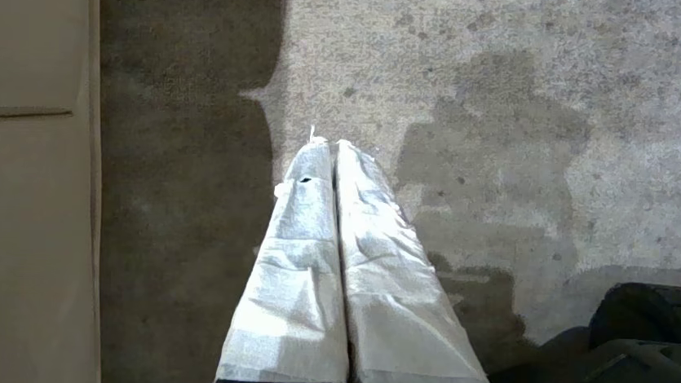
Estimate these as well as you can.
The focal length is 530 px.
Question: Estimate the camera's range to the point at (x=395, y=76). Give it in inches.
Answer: 20.3 in

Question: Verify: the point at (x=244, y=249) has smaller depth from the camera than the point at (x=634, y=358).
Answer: No

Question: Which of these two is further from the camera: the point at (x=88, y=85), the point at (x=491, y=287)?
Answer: The point at (x=491, y=287)

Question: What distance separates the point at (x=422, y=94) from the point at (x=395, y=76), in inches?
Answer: 1.2 in

